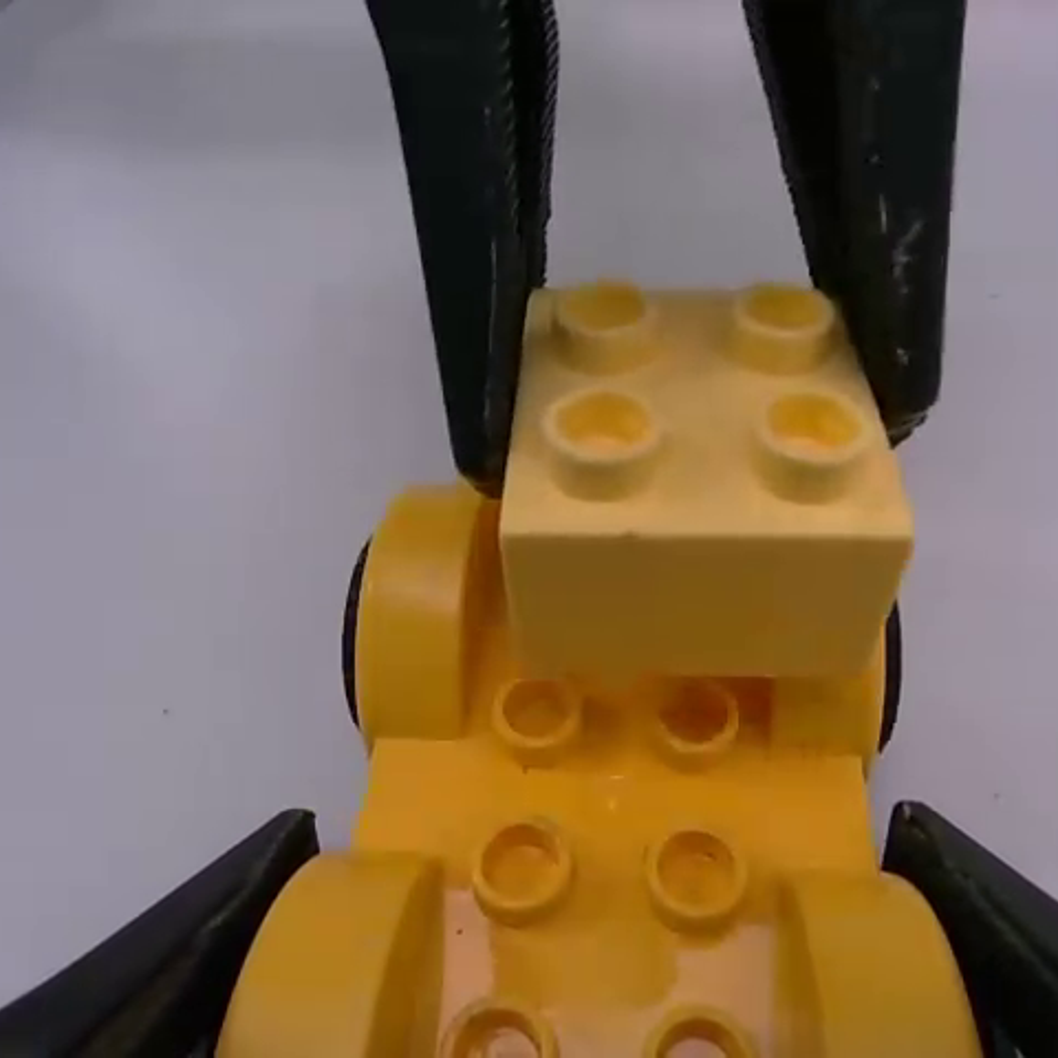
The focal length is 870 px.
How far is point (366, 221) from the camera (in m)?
0.21
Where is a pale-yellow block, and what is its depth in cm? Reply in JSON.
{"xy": [708, 512], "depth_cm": 7.0}
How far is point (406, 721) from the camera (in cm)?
8.9
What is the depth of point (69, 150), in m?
0.24
